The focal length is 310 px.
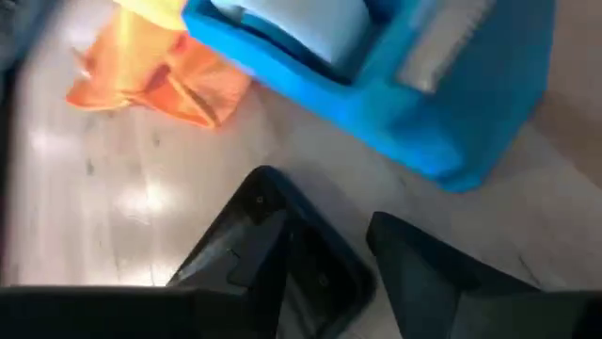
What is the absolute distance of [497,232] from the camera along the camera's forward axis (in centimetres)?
8.3

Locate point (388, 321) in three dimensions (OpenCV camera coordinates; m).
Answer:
(0.027, 0.046, 0.094)

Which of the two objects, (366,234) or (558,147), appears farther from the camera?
(366,234)

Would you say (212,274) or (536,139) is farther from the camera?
(536,139)

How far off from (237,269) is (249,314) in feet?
0.03

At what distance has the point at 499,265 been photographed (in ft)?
0.27

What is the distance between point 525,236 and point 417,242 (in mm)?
29

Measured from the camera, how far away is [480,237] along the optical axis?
0.08 meters

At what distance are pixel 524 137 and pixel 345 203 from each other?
0.190 feet

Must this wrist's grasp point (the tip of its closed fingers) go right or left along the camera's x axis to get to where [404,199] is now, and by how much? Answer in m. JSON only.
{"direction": "right", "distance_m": 0.023}

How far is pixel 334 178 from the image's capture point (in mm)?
116

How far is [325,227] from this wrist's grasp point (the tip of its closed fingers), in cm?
0.4

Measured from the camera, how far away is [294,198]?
0.12 m

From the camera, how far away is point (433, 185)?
95 millimetres

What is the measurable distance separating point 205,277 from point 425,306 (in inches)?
1.95

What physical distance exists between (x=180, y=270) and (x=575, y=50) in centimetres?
16.6

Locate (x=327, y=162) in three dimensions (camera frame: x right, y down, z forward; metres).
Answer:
(0.010, -0.004, 0.119)

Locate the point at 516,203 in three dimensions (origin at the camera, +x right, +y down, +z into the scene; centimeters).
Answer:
(5.8, 0.9, 8.2)

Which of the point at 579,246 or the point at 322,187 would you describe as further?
the point at 322,187

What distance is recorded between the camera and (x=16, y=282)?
0.25 metres

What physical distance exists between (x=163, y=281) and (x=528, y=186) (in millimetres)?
160

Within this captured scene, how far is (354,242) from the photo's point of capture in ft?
0.35

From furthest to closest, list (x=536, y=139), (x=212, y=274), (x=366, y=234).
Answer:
(x=366, y=234) > (x=536, y=139) > (x=212, y=274)

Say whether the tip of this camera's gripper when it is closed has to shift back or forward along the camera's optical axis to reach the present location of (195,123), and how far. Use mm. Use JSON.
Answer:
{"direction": "forward", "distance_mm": 55}

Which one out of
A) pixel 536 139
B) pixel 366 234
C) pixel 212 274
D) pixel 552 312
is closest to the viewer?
pixel 552 312

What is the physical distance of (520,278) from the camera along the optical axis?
0.08 m

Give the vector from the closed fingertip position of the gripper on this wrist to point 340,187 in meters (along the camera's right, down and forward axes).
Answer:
(0.004, -0.013, 0.004)
